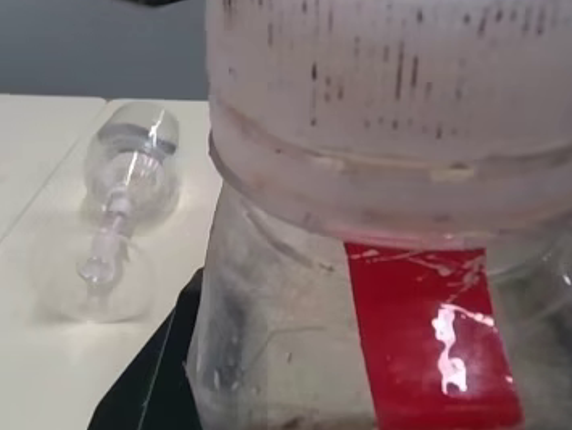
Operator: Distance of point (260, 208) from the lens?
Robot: 2.5 inches.
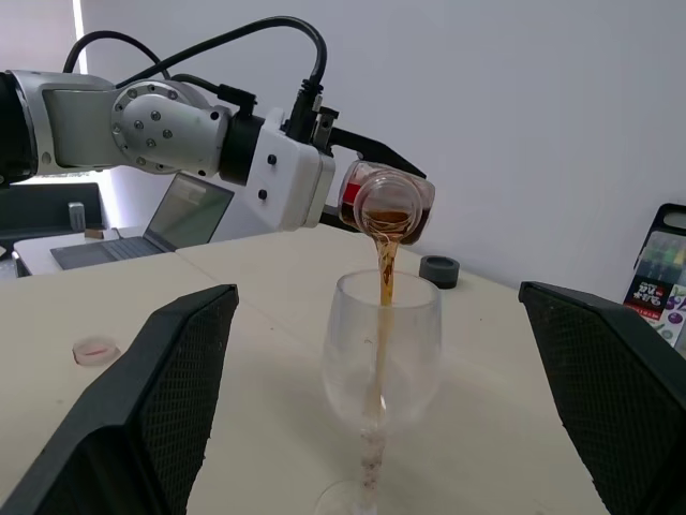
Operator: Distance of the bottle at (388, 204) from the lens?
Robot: 8.6 inches.
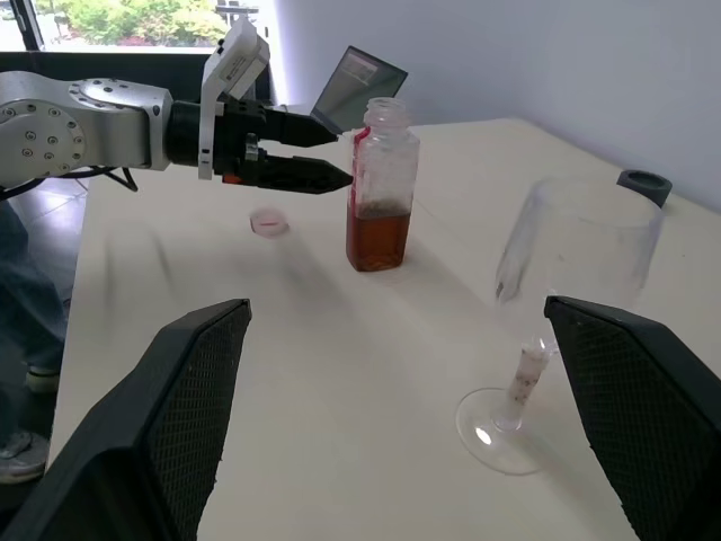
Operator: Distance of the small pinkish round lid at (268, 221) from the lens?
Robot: 19.3 inches.
